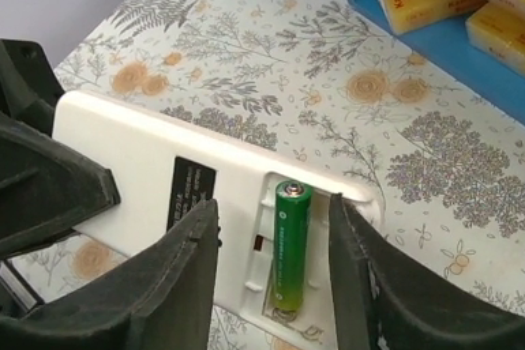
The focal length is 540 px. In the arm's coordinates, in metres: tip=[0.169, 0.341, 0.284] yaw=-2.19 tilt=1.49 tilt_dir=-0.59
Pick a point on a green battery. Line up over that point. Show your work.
Green battery: pixel (292, 194)
Spot straight below the gripper: (275, 216)
Offset right in the image ≈ 0.006 m
Offset up in the image ≈ 0.005 m
Image right, in the arm's axes = (cos(yaw), sin(yaw)) = (cos(-2.19), sin(-2.19)) = (-0.580, -0.814)
Image up, in the arm's axes = (-sin(yaw), cos(yaw)) = (0.814, -0.580)
Move = offset right × image right + offset up × image up = 0.006 × (-0.580, -0.814) + 0.005 × (0.814, -0.580) = (0.001, -0.008) m
Target = tip + move = (0.169, 0.341) + (0.001, -0.008) = (0.170, 0.333) m
Distance to move = √(0.001² + (-0.008)²) = 0.008 m
Lined up already (within 0.02 m)? 0.008 < 0.02, so yes
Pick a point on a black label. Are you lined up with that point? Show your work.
Black label: pixel (191, 179)
Spot straight below the gripper: (275, 216)
Offset right in the image ≈ -0.029 m
Offset up in the image ≈ 0.020 m
Image right, in the arm's axes = (cos(yaw), sin(yaw)) = (cos(-2.19), sin(-2.19)) = (-0.580, -0.814)
Image up, in the arm's axes = (-sin(yaw), cos(yaw)) = (0.814, -0.580)
Move = offset right × image right + offset up × image up = -0.029 × (-0.580, -0.814) + 0.020 × (0.814, -0.580) = (0.033, 0.012) m
Target = tip + move = (0.169, 0.341) + (0.033, 0.012) = (0.202, 0.353) m
Distance to move = √(0.033² + 0.012²) = 0.035 m
Lined up (within 0.02 m)? 0.035 ≥ 0.02, so no
